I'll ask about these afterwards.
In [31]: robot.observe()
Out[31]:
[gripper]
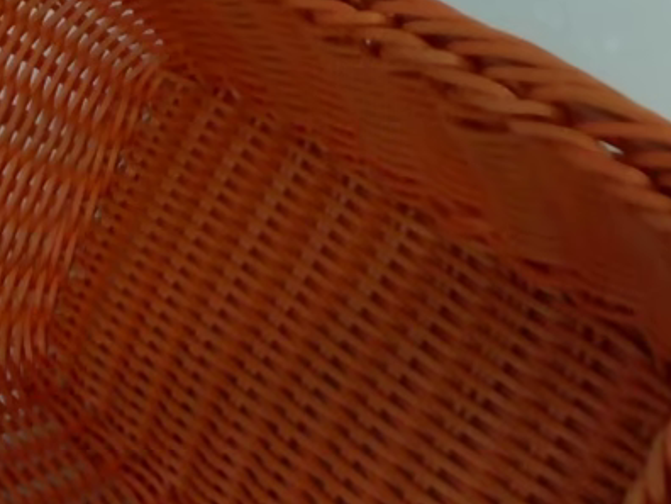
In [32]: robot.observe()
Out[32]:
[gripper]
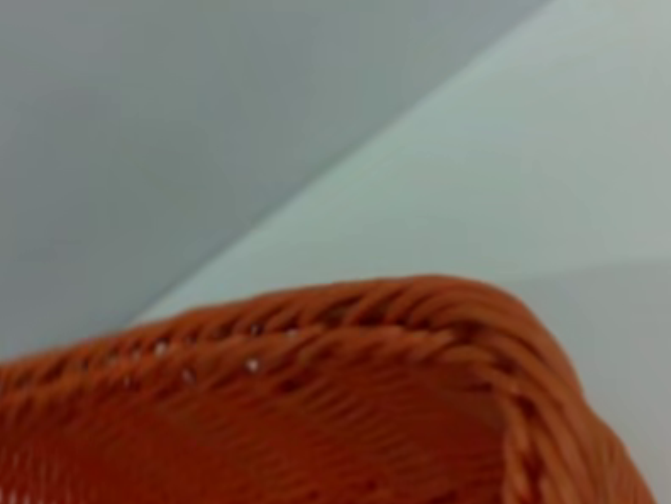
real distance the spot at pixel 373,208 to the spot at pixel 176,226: 8.7cm.
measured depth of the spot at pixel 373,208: 39.4cm.
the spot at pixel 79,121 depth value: 37.6cm.
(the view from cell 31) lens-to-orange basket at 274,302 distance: 31.5cm.
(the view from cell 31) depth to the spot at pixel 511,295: 27.0cm.
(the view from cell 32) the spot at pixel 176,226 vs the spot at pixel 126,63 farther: The spot at pixel 176,226.
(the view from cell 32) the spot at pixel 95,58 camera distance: 35.9cm.
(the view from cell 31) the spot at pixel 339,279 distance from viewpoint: 30.3cm.
